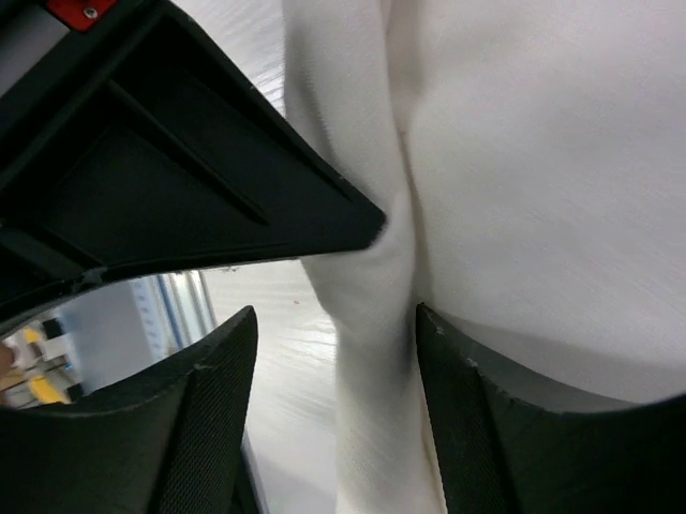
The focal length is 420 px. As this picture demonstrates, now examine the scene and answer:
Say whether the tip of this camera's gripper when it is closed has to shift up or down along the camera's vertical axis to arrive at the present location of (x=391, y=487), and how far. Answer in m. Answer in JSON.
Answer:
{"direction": "down", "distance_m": 0.067}

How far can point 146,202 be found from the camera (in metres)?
0.10

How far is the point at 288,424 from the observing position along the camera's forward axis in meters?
0.25

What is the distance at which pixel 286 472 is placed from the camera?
0.27m

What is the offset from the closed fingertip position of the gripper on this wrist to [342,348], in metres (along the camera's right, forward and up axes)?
(0.002, 0.009, -0.013)

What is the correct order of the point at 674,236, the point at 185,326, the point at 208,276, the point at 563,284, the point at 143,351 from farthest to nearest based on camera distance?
the point at 143,351 → the point at 185,326 → the point at 208,276 → the point at 563,284 → the point at 674,236

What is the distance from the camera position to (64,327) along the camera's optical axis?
26.66 inches

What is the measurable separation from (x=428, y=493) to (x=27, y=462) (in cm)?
15.1

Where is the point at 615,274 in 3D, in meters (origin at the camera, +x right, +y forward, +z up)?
(0.069, 0.104, -0.004)

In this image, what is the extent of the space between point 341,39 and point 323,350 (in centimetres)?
13.5

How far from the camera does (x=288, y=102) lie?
5.57 inches

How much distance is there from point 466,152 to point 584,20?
0.04 meters

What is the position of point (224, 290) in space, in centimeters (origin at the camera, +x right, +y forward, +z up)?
(-7.1, 25.4, -2.0)

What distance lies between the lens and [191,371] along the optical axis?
0.09 metres

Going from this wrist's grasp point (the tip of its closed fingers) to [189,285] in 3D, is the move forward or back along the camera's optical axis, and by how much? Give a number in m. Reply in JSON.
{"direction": "forward", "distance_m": 0.137}

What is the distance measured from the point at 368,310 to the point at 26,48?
112mm

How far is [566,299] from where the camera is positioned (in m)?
0.12

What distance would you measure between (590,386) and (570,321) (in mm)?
20

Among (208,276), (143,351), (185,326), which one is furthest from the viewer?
(143,351)

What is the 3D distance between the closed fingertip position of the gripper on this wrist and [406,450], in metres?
0.06

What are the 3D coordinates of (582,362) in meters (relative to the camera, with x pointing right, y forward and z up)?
(0.068, 0.117, -0.029)

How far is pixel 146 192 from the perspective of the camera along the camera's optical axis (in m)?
0.10

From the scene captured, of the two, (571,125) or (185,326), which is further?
(185,326)

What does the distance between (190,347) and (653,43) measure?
127mm

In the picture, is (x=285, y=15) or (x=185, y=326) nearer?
(x=285, y=15)

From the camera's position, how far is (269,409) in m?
0.26

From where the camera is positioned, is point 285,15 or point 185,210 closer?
point 185,210
